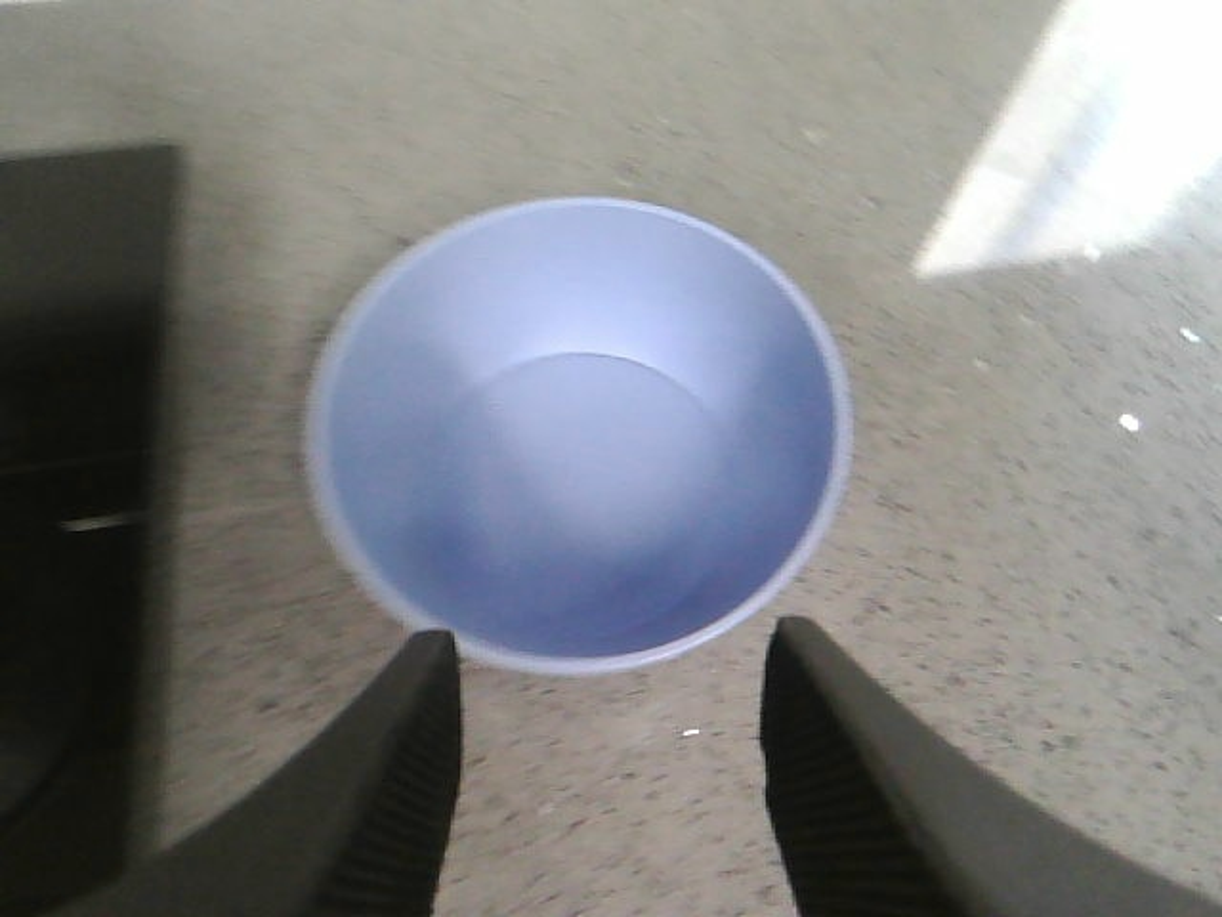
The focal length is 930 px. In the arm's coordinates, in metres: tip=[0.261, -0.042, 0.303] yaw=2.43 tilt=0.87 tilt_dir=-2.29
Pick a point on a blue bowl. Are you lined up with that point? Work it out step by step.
Blue bowl: at (579, 430)
Where the gripper would land if it went straight down: (622, 852)
Offset right in the image: about -0.011 m
Offset up in the image: about 0.133 m
Image right, in the arm's axes = (cos(yaw), sin(yaw)) = (cos(2.43), sin(2.43)) = (-0.757, 0.653)
Image up, in the arm's axes = (-sin(yaw), cos(yaw)) = (-0.653, -0.757)
Move = offset right * image right + offset up * image up = -0.011 * (-0.757, 0.653) + 0.133 * (-0.653, -0.757) = (-0.079, -0.108) m
Goal = tip + move = (0.261, -0.042) + (-0.079, -0.108) = (0.182, -0.150) m
Distance to move = sqrt((-0.079)^2 + (-0.108)^2) = 0.134 m
Lined up (within 0.02 m)? 0.134 >= 0.02, so no
